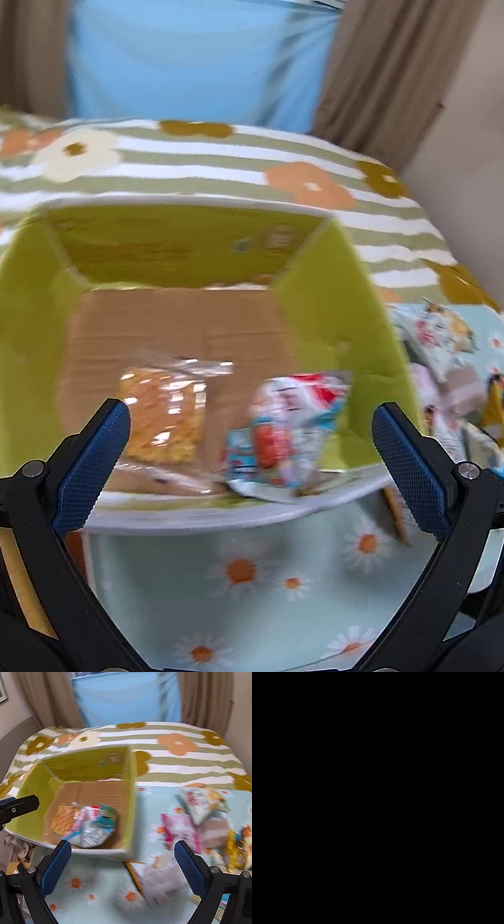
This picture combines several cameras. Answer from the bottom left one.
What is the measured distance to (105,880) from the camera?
23.3 centimetres

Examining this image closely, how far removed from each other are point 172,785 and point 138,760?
0.257 m

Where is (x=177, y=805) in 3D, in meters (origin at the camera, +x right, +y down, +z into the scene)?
(0.134, 0.019, 0.323)

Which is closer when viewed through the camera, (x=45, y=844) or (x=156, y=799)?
(x=45, y=844)

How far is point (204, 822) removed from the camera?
25.8 centimetres

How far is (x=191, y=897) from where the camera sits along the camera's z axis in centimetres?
18.5

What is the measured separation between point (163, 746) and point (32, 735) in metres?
1.316

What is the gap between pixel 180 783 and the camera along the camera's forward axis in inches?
23.42

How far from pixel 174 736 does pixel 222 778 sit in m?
0.487

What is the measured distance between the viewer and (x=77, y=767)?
0.360 m

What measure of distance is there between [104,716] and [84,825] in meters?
1.381

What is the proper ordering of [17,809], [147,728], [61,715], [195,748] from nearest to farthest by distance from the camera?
[17,809], [195,748], [147,728], [61,715]

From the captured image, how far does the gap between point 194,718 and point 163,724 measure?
1.289 ft

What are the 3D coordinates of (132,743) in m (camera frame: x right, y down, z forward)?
(0.049, -0.377, 0.845)

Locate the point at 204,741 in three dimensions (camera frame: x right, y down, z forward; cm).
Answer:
(60.1, -43.8, 80.0)

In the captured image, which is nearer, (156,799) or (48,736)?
(156,799)

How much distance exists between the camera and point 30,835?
0.274 meters

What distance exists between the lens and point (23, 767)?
30.56 inches

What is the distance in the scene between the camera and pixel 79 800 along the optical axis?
0.358 m

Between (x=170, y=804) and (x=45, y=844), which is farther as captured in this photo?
(x=170, y=804)

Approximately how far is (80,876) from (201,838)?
28.3 cm

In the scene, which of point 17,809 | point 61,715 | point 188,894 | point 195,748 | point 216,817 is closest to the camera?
point 17,809

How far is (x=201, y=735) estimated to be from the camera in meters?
0.849
